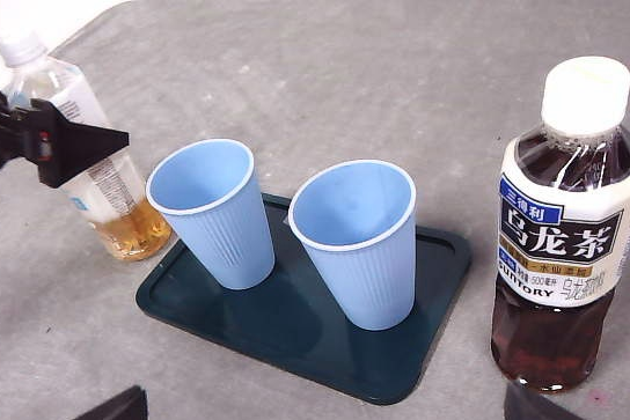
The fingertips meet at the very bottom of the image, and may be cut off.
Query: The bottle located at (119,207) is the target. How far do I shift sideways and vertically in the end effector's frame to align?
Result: Left: 0.184 metres, then down: 0.040 metres
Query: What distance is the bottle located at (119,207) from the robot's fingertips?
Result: Approx. 0.401 metres
